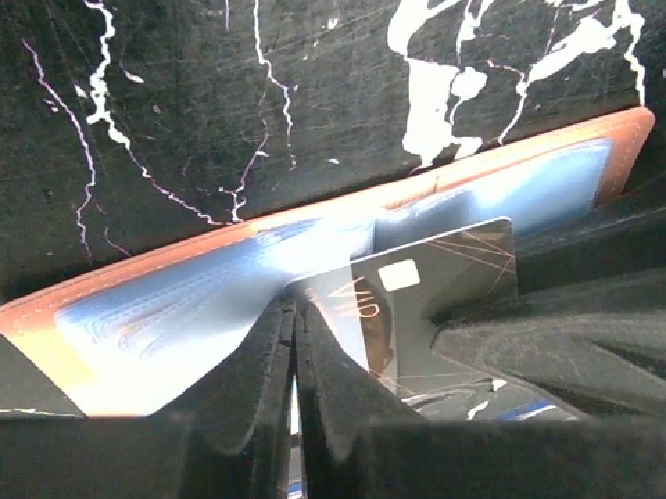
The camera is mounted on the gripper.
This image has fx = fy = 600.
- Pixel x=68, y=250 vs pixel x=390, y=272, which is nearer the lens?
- That's pixel x=68, y=250.
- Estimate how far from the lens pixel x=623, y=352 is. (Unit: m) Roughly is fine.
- Estimated at 0.15 meters.
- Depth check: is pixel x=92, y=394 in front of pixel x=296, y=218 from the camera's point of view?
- No.
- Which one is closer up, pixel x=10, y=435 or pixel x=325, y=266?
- Pixel x=10, y=435 is the nearer one.
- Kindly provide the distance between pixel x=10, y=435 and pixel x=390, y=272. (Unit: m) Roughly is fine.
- About 0.13 meters apart.
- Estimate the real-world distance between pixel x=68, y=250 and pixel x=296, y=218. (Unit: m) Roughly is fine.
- Somewhere around 0.05 meters.
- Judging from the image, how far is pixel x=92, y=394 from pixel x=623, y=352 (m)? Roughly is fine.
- About 0.14 meters apart.
